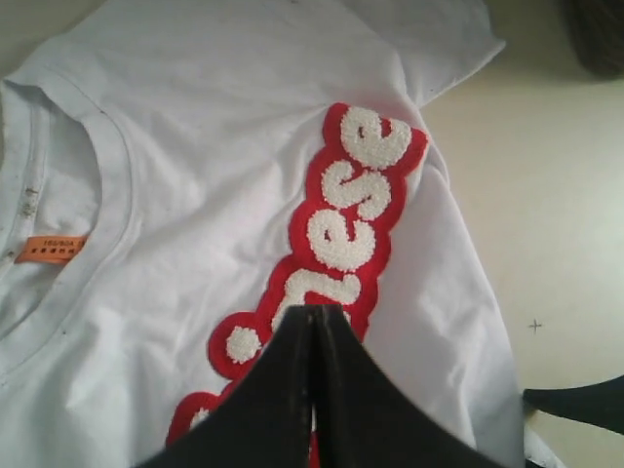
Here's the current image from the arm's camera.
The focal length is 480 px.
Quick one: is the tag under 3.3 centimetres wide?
yes
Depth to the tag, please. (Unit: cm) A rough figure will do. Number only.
28
